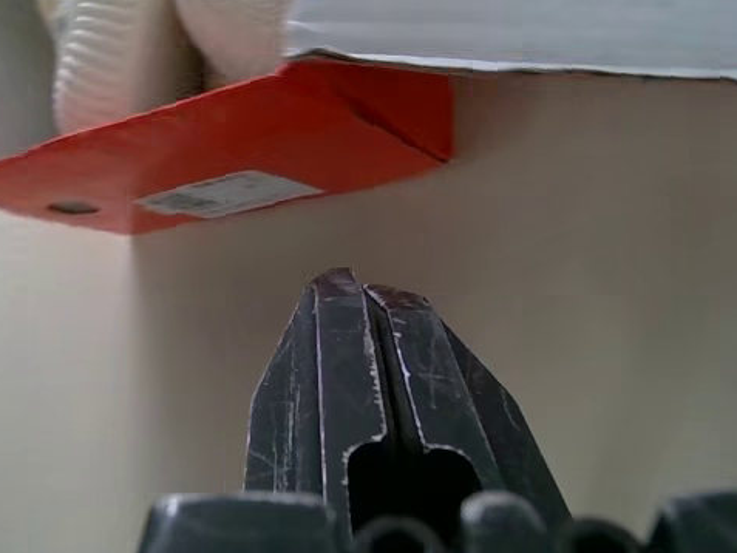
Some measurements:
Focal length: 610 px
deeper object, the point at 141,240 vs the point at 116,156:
the point at 141,240
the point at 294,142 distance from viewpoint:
136 millimeters
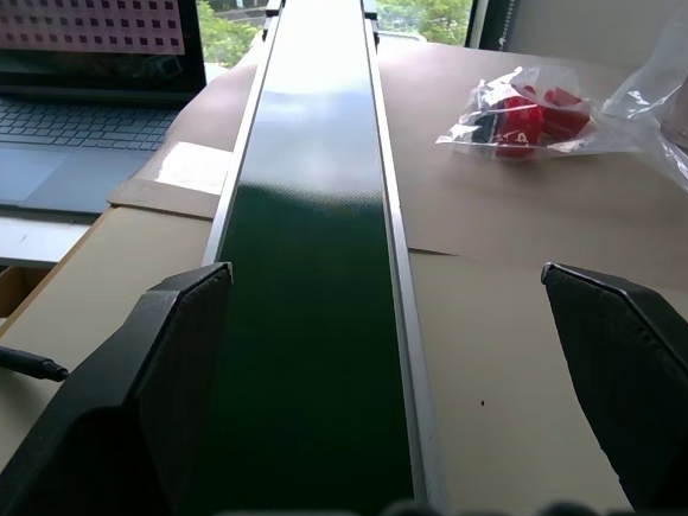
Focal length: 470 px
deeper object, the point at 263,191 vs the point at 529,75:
the point at 529,75
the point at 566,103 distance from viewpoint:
384 millimeters
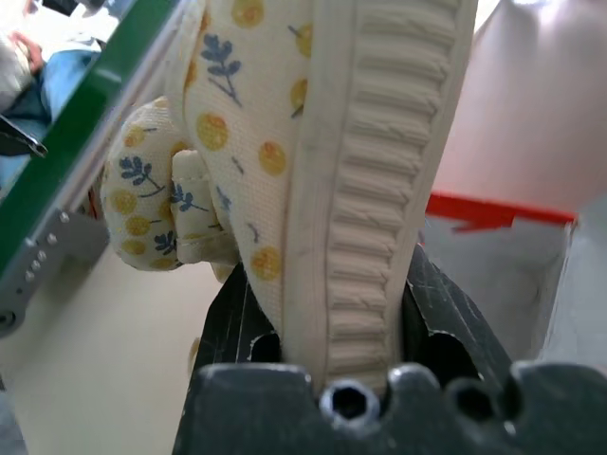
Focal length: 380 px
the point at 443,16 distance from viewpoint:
66 millimeters
